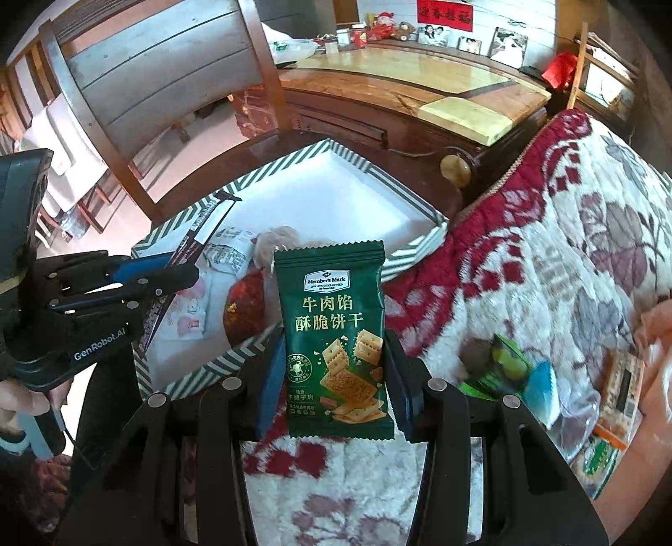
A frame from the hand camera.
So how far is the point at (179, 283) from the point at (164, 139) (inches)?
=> Straight line: 98.4 inches.
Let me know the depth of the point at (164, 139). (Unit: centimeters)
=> 176.4 centimeters from the camera.
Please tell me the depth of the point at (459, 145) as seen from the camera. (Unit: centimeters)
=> The depth is 43.8 centimeters.
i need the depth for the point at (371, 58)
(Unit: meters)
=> Estimated at 0.783 meters.
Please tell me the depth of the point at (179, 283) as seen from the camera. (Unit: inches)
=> Roughly 6.0 inches.
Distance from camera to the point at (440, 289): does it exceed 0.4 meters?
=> No.
